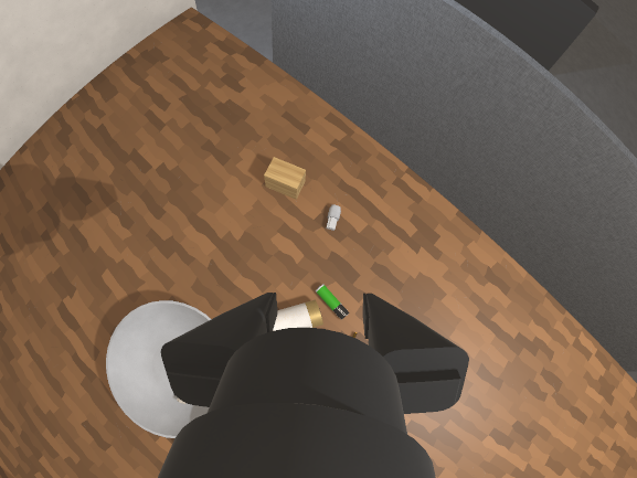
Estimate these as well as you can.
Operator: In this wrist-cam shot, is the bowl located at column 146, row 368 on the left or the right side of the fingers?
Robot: left
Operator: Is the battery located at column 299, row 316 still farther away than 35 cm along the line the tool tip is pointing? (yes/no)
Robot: no
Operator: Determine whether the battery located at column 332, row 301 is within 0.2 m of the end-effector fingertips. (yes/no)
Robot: no
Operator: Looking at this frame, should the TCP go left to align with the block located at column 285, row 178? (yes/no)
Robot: yes
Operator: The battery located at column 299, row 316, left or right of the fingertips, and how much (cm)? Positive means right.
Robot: -3.8
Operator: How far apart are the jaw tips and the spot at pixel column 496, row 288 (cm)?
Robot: 41.4
